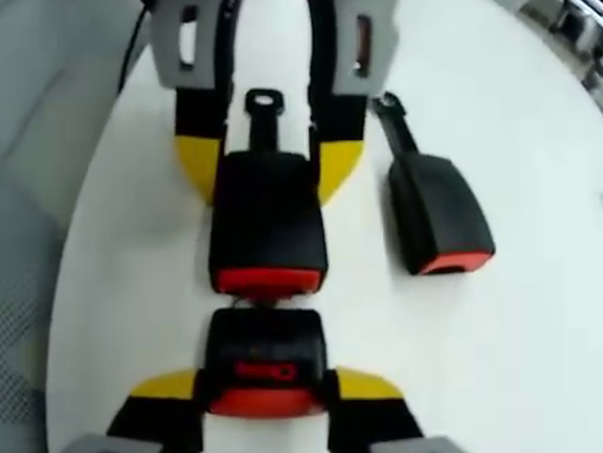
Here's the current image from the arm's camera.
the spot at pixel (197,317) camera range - 0.13 metres
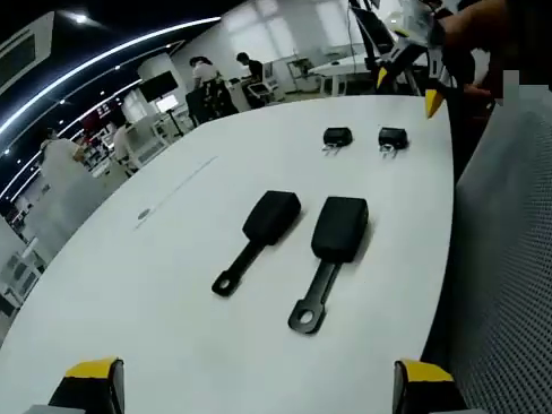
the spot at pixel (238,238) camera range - 0.33 metres
